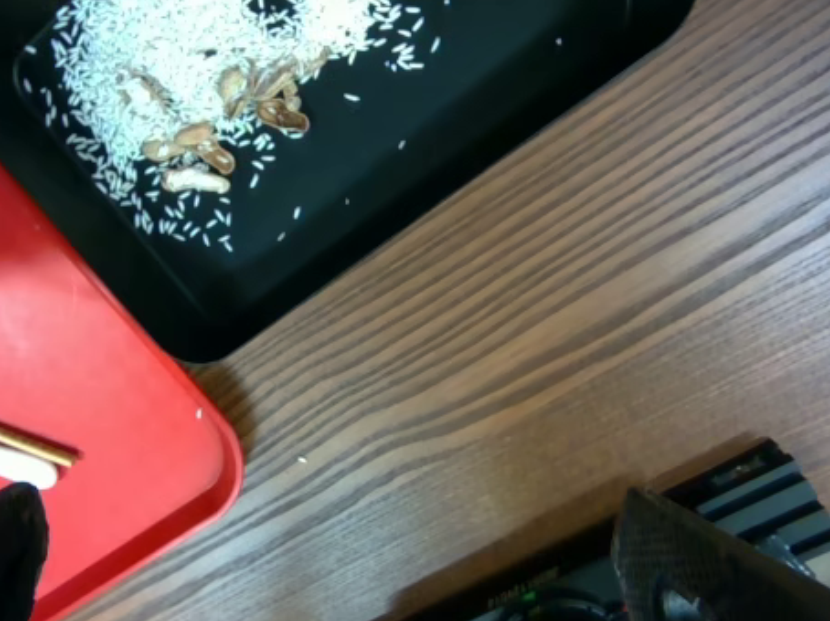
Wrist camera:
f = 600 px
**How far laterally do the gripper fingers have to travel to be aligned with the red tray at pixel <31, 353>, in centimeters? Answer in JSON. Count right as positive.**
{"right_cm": -17}

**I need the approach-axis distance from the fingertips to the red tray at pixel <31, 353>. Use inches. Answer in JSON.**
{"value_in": 9}

